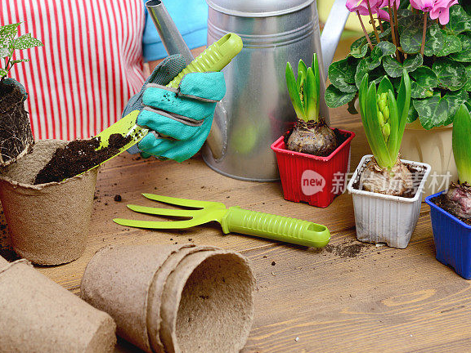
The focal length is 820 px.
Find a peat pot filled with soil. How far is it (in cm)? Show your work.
Location: (45, 207)
Endpoints: (35, 143), (61, 262)
Size in pixels = √((61 − 35)² + (262 − 143)²) = 122 px
Real size ≈ 13.1 cm
Depth = focal length × real size / size in pixels = 820 × 13.1 / 122 = 88.0 cm
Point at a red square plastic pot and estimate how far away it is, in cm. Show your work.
Location: (313, 172)
Endpoints: (280, 177), (348, 167)
Size in pixels = √((348 − 280)² + (177 − 167)²) = 69 px
Real size ≈ 8.0 cm
Depth = focal length × real size / size in pixels = 820 × 8.0 / 69 = 95.1 cm
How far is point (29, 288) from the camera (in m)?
0.734
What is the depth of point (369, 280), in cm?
83.2
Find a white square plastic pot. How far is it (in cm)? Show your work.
Location: (386, 210)
Endpoints: (370, 242), (410, 161)
Size in pixels = √((410 − 370)² + (242 − 161)²) = 90 px
Real size ≈ 9.6 cm
Depth = focal length × real size / size in pixels = 820 × 9.6 / 90 = 87.5 cm
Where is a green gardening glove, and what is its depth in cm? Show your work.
Location: (177, 109)
Endpoints: (156, 155), (192, 73)
Size in pixels = √((192 − 156)² + (155 − 73)²) = 90 px
Real size ≈ 10.0 cm
Depth = focal length × real size / size in pixels = 820 × 10.0 / 90 = 91.1 cm
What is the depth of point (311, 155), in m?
0.939
